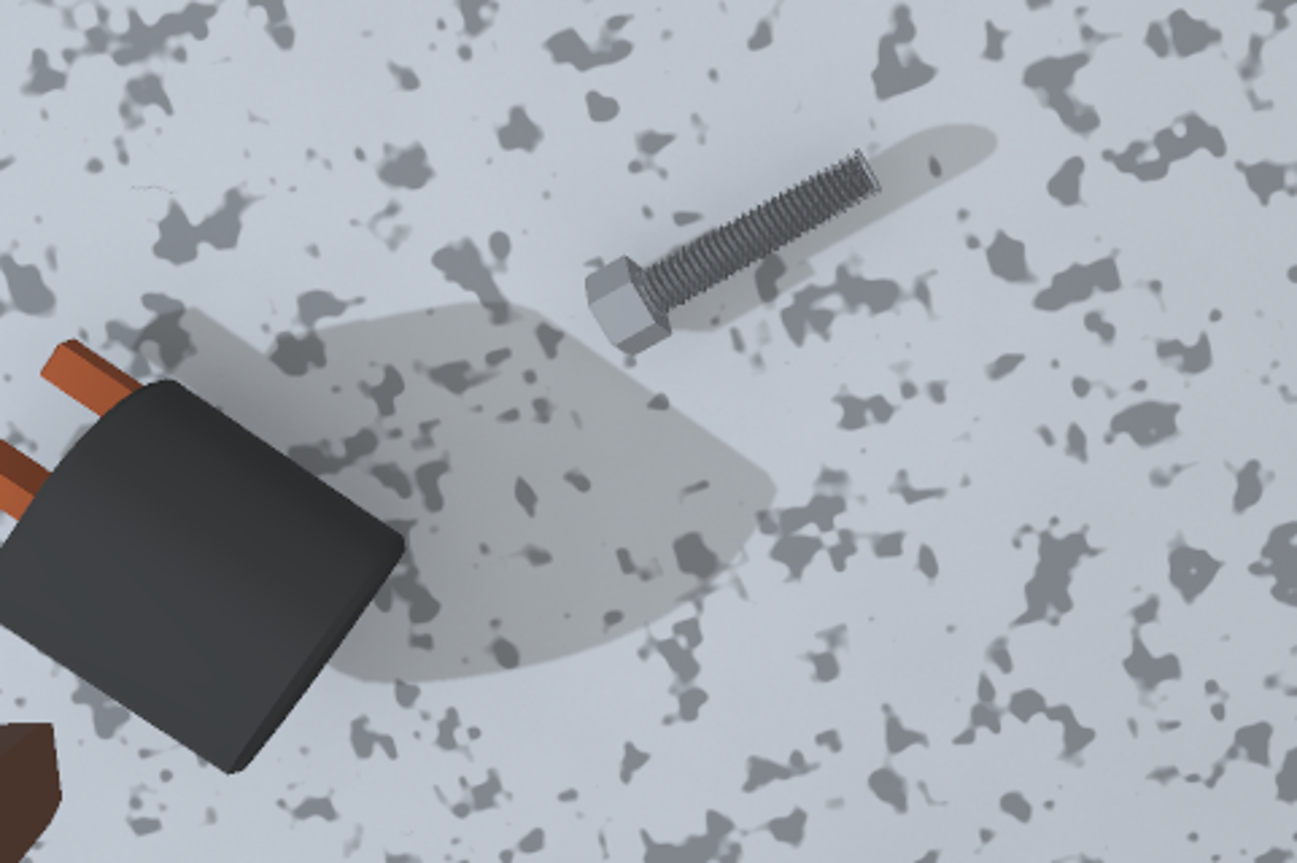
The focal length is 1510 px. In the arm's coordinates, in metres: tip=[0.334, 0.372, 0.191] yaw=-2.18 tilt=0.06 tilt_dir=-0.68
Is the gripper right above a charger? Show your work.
Charger: pixel (173, 559)
Going straight down, the gripper lands at: (795, 392)
Gap right in the picture ≈ -0.085 m
Gap up in the picture ≈ -0.016 m
Picture right, in the arm's axes = (cos(yaw), sin(yaw)) = (cos(-2.18), sin(-2.18)) = (-0.572, -0.820)
Picture up, in the arm's axes = (-sin(yaw), cos(yaw)) = (0.820, -0.572)
Move = gap right · picture right + gap up · picture up = -0.085 · (-0.572, -0.820) + (-0.016) · (0.820, -0.572) = (0.035, 0.079) m
Target = tip + move = (0.334, 0.372) + (0.035, 0.079) = (0.369, 0.451) m
Distance to move = √(0.035² + 0.079²) = 0.086 m
Lined up (within 0.02 m)? 0.086 ≥ 0.02, so no
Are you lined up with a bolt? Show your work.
Bolt: pixel (715, 257)
Going straight down, the gripper lands at: (795, 392)
Gap right in the picture ≈ -0.011 m
Gap up in the picture ≈ 0.023 m
Picture right, in the arm's axes = (cos(yaw), sin(yaw)) = (cos(-2.18), sin(-2.18)) = (-0.572, -0.820)
Picture up, in the arm's axes = (-sin(yaw), cos(yaw)) = (0.820, -0.572)
Move = gap right · picture right + gap up · picture up = -0.011 · (-0.572, -0.820) + 0.023 · (0.820, -0.572) = (0.025, -0.004) m
Target = tip + move = (0.334, 0.372) + (0.025, -0.004) = (0.359, 0.368) m
Distance to move = √(0.025² + (-0.004)²) = 0.025 m
Lined up (within 0.02 m)? 0.025 ≥ 0.02, so no
